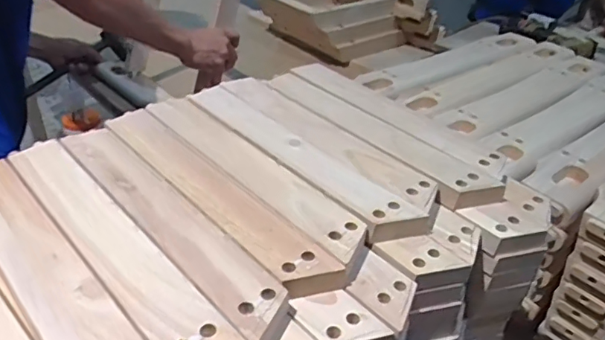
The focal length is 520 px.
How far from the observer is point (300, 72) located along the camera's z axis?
62.9 centimetres

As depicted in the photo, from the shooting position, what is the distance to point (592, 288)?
57.4 cm

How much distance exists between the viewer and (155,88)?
1.147 metres

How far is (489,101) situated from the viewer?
1.096 metres

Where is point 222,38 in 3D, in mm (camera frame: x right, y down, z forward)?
(-143, -237, 936)

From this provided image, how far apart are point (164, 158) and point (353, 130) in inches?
7.20

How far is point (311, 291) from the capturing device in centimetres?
36.0

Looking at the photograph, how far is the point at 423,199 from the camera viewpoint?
427 millimetres

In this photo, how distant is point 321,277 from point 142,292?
11.8 cm

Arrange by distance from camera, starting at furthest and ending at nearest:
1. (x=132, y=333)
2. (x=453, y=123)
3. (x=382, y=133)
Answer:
1. (x=453, y=123)
2. (x=382, y=133)
3. (x=132, y=333)

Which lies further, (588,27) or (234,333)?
(588,27)

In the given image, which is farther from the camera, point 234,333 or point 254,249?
point 254,249

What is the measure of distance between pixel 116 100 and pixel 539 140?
932 mm

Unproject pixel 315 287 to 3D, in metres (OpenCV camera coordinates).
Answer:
(0.009, 0.081, 0.360)

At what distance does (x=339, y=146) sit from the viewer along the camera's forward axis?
19.39 inches

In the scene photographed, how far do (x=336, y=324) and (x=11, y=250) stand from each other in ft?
0.750

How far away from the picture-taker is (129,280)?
343 mm

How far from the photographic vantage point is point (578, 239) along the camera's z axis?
1.867 feet

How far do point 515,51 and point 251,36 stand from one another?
0.798m

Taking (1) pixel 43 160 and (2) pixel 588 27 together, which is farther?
(2) pixel 588 27

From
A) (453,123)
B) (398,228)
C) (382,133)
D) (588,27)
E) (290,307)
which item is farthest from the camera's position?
(588,27)

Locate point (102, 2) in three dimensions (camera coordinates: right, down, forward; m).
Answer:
(-0.280, -0.234, 0.730)

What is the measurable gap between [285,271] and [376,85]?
54.7 centimetres
